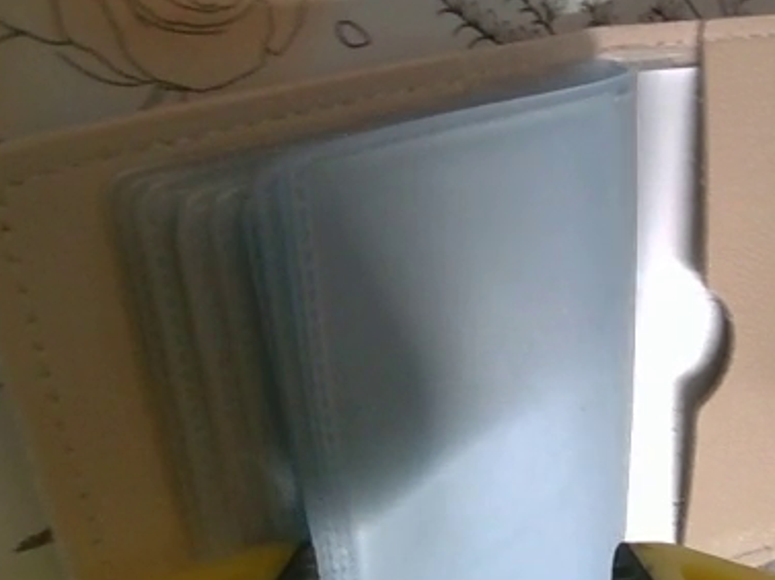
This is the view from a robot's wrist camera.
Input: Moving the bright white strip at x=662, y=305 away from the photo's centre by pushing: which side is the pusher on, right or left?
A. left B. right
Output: A. left
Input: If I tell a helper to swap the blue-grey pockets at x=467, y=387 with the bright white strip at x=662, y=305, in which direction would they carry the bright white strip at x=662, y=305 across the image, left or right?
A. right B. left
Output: B. left
